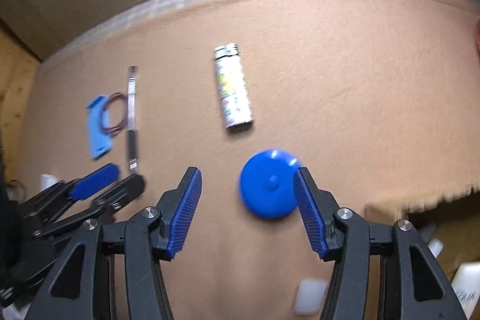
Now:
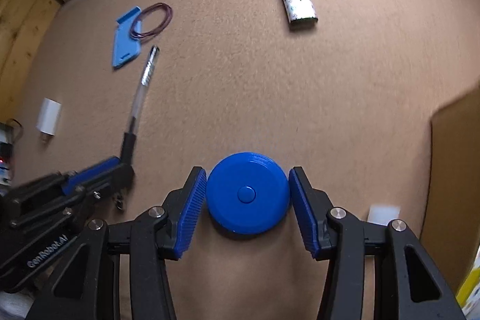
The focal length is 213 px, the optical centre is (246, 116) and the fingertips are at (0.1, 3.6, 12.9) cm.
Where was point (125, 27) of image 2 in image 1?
[95, 116]
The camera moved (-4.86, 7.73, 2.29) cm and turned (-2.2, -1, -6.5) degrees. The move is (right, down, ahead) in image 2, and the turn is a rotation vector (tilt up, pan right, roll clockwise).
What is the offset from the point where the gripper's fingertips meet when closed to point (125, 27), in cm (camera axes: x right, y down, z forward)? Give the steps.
Same point in image 1: (95, 116)
Lens distortion: too large to triangulate
Depth by eye ≈ 21.4 cm
Right of the camera ≈ -14.9 cm
Down from the camera ≈ -11.0 cm
Offset = (right, down, depth) - fingertips = (-14.9, -11.0, 21.4) - (0.1, 3.6, 12.9) = (-15.0, -14.6, 8.5) cm
Between the fingers? no
